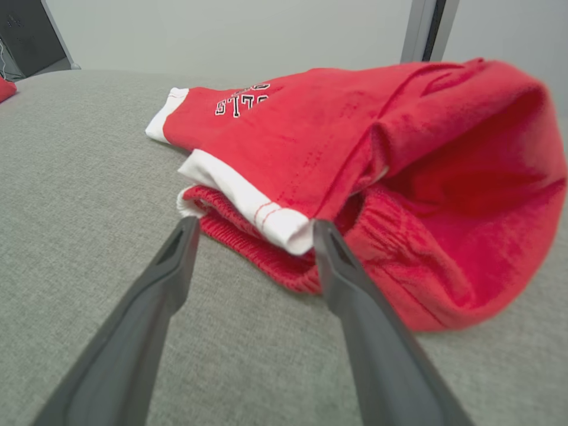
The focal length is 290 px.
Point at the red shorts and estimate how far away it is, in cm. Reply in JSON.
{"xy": [355, 136], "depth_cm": 10.4}
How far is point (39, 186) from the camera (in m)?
0.20
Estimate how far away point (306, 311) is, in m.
0.12
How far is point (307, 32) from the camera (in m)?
0.54
